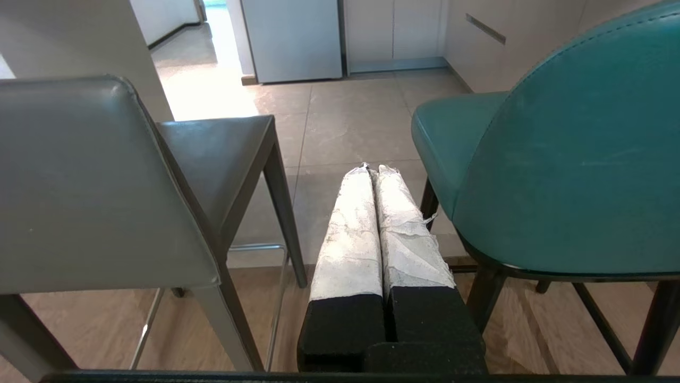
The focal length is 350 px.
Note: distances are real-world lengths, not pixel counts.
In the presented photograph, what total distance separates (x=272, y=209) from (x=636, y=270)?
3.880ft

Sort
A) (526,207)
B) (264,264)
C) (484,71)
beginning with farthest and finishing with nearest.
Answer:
(484,71)
(264,264)
(526,207)

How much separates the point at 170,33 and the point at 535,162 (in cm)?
469.9

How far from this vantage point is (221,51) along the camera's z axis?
10.345ft

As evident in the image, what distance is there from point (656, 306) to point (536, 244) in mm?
349

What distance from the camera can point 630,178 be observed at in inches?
11.29

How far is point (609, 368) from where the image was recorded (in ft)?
2.724

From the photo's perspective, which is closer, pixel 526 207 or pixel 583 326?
pixel 526 207

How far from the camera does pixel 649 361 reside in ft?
1.910

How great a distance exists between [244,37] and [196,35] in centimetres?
173.9

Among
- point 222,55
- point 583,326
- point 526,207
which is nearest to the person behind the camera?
point 526,207

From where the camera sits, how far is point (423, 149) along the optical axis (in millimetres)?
582

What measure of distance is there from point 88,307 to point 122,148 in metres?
1.047

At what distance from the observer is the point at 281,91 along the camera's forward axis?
2414 millimetres

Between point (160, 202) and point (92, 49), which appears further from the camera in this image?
point (92, 49)

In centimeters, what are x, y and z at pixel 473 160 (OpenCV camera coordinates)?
(14.7, -3.7, 38.0)

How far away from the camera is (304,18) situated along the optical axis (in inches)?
90.59

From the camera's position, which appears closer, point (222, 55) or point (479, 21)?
point (479, 21)

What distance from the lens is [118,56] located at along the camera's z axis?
1.125 m

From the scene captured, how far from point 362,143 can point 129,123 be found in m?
1.533

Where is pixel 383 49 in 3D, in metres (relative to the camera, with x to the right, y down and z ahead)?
(0.315, -1.066, 2.516)

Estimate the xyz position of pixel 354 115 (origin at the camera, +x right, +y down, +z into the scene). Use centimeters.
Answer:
(8.2, -47.1, 205.5)

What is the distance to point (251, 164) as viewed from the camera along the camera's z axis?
0.585 metres
